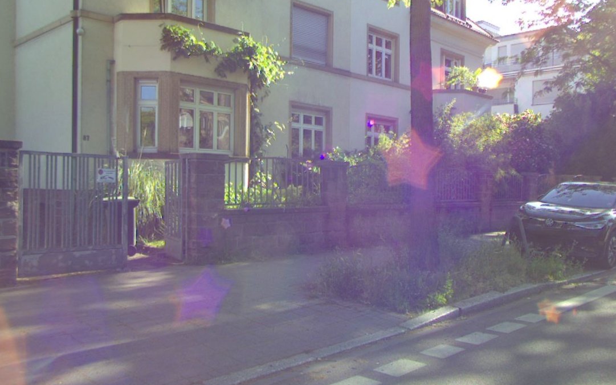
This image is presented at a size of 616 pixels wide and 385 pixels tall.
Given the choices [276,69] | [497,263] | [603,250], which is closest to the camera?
[497,263]

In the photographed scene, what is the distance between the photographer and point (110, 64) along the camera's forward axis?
524 inches

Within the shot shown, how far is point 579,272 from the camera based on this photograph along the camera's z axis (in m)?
10.1

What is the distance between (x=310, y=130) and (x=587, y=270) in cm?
1076

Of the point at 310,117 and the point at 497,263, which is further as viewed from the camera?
the point at 310,117

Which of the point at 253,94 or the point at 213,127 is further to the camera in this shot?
the point at 213,127

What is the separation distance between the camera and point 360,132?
20.6 metres

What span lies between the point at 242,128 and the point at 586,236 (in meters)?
8.26

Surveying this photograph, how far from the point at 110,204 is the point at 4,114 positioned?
772 centimetres

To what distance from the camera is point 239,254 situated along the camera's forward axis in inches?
387

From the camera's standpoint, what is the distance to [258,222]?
33.4ft

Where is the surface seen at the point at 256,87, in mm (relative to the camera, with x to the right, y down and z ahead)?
(-1561, -2997, 16743)

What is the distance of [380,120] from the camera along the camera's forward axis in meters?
21.7

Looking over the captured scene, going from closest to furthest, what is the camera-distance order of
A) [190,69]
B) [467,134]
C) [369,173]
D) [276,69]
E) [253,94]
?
[369,173] < [190,69] < [253,94] < [276,69] < [467,134]

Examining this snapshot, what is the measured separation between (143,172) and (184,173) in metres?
3.26

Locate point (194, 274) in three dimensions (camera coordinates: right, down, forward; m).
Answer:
(-1.68, 1.16, 8.20)

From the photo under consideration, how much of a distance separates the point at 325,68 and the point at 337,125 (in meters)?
1.89

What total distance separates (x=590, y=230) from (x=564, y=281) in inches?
79.9

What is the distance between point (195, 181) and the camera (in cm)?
924

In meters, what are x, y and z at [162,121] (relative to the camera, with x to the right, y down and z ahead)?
(-3.45, -1.61, 13.16)

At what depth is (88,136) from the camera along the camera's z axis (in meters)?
12.9

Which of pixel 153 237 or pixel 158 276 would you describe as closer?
pixel 158 276

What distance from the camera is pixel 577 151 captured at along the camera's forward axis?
90.4 ft
